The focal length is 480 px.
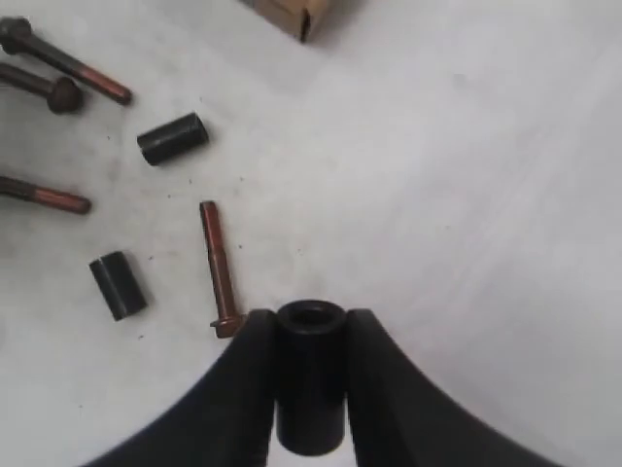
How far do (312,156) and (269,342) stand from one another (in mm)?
182

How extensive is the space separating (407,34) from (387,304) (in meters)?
0.153

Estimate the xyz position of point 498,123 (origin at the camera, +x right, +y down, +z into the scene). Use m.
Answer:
(0.106, -0.051, 0.276)

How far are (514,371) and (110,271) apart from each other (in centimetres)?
22.9

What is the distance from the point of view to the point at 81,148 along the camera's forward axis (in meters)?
0.266

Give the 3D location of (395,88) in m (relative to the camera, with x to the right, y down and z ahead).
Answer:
(0.047, -0.071, 0.274)

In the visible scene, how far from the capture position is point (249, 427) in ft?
0.242

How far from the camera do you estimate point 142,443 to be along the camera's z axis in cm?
6.5

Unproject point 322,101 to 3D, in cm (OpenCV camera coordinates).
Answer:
(0.6, -6.3, 27.2)

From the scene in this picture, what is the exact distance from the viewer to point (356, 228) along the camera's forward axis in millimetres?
271

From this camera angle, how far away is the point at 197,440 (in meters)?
0.066

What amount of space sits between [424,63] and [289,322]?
21.1cm

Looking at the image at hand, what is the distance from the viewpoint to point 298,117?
0.890 ft

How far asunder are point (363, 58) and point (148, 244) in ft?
0.524

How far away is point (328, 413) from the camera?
0.110 meters

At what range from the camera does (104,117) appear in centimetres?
26.7

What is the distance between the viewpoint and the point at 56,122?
0.266m

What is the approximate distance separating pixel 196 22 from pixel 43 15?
0.084 meters
